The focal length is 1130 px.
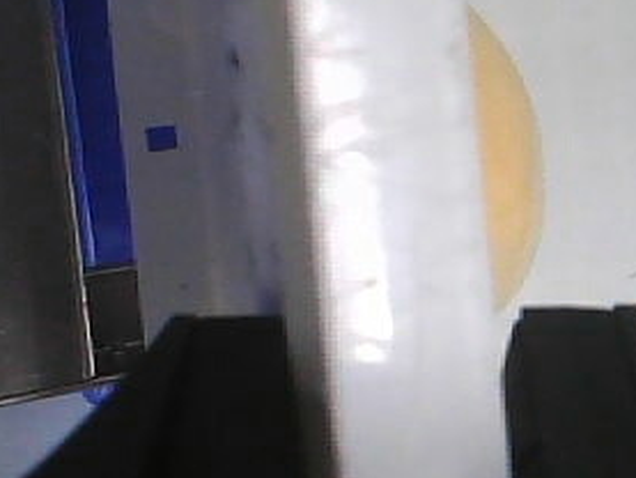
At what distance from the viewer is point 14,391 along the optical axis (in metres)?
0.361

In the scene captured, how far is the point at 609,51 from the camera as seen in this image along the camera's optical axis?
0.324m

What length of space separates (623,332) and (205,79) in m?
0.071

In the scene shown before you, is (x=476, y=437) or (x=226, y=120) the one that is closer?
(x=476, y=437)

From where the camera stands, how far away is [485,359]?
9.6 cm

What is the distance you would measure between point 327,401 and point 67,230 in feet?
0.946

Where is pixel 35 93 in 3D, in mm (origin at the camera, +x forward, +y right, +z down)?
(367, -90, -47)

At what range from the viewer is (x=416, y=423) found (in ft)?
0.307

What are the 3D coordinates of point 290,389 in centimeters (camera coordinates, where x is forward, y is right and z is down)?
(10.0, -0.2, 1.3)

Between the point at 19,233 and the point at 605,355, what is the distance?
0.294 metres

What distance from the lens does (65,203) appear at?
0.369 m

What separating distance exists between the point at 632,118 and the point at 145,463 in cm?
26.8

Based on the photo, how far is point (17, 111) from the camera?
0.365 meters

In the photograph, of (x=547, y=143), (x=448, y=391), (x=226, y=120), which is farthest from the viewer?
(x=547, y=143)

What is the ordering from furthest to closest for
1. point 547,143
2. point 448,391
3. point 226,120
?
point 547,143 > point 226,120 > point 448,391

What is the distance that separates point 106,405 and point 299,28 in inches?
1.37

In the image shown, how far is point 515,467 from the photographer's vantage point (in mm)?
92

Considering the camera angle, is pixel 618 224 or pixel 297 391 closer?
pixel 297 391

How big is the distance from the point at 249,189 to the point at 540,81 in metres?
0.214

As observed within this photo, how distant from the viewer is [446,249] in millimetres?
95

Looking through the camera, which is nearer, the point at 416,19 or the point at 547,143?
the point at 416,19

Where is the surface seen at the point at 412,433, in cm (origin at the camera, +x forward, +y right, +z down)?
(9.4, 0.8, 1.6)

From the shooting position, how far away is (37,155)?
0.367 metres
